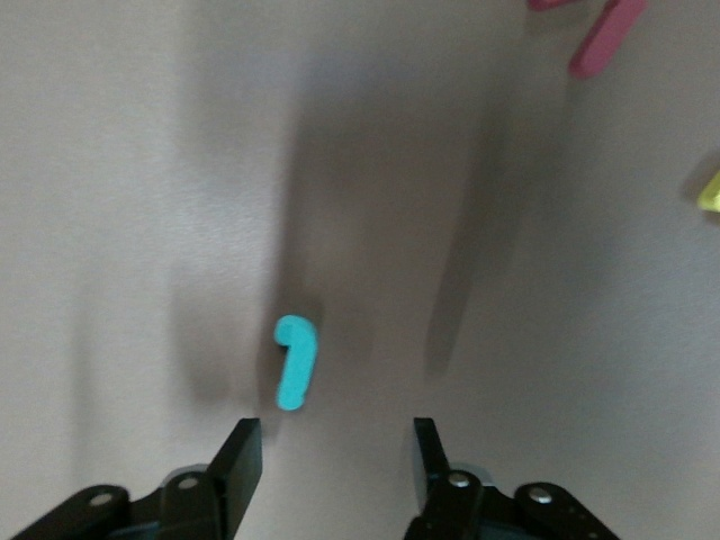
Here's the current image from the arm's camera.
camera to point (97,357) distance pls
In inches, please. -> 6.0
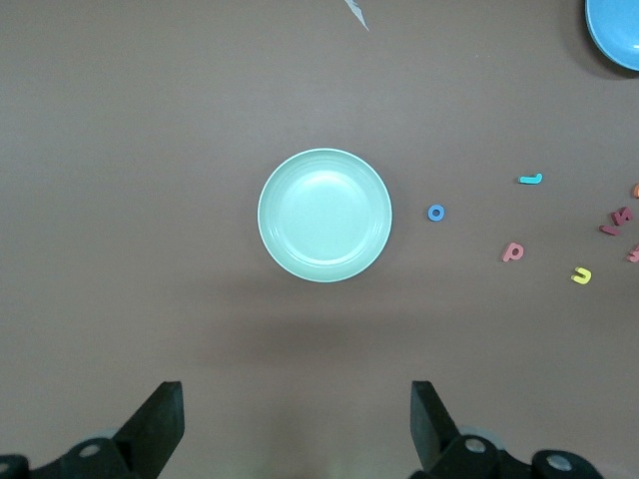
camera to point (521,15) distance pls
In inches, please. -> 21.5
